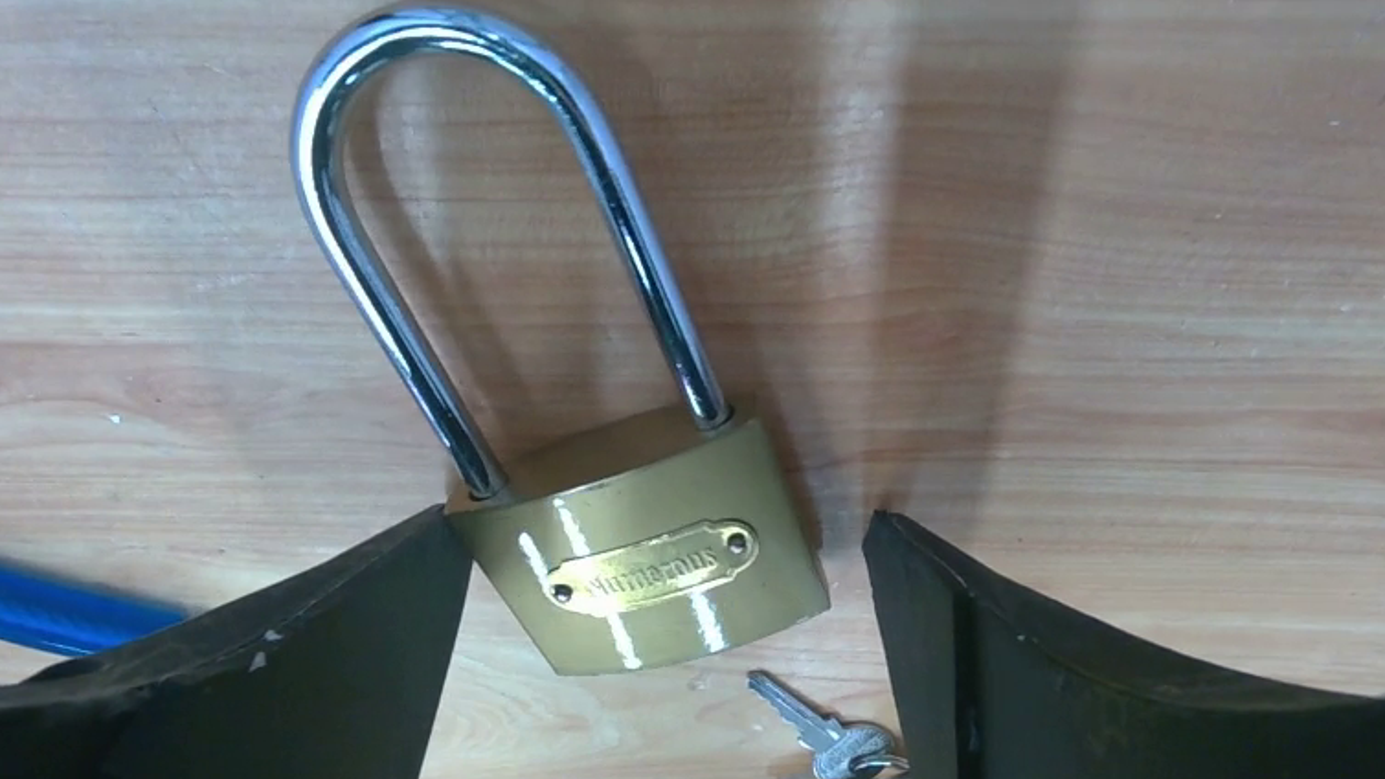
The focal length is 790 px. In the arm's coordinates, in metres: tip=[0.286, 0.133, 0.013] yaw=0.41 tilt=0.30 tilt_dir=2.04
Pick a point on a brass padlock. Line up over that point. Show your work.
Brass padlock: at (641, 550)
Going straight down, the gripper lands at: (669, 526)
Offset right in the image ≈ -0.003 m
Offset up in the image ≈ 0.008 m, ignoring height (the point only appears below the landing spot because of the viewpoint)
Image right, in the arm's axes = (cos(yaw), sin(yaw)) = (cos(0.41), sin(0.41)) = (0.917, 0.399)
Image up, in the arm's axes = (-sin(yaw), cos(yaw)) = (-0.399, 0.917)
Move = offset right × image right + offset up × image up = -0.003 × (0.917, 0.399) + 0.008 × (-0.399, 0.917) = (-0.006, 0.006) m
New position = tip + move = (0.286, 0.133) + (-0.006, 0.006) = (0.280, 0.139) m
Length of the move = √((-0.006)² + 0.006²) = 0.008 m
Lined up before moving (within 0.02 m)? 0.008 < 0.02, so yes
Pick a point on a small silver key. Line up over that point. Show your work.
Small silver key: at (842, 743)
Going straight down, the gripper lands at: (669, 526)
Offset right in the image ≈ 0.039 m
Offset up in the image ≈ -0.066 m
Image right, in the arm's axes = (cos(yaw), sin(yaw)) = (cos(0.41), sin(0.41)) = (0.917, 0.399)
Image up, in the arm's axes = (-sin(yaw), cos(yaw)) = (-0.399, 0.917)
Move = offset right × image right + offset up × image up = 0.039 × (0.917, 0.399) + (-0.066) × (-0.399, 0.917) = (0.062, -0.045) m
New position = tip + move = (0.286, 0.133) + (0.062, -0.045) = (0.348, 0.088) m
Length of the move = √(0.062² + (-0.045)²) = 0.077 m
Lined up before moving (within 0.02 m)? 0.077 ≥ 0.02, so no
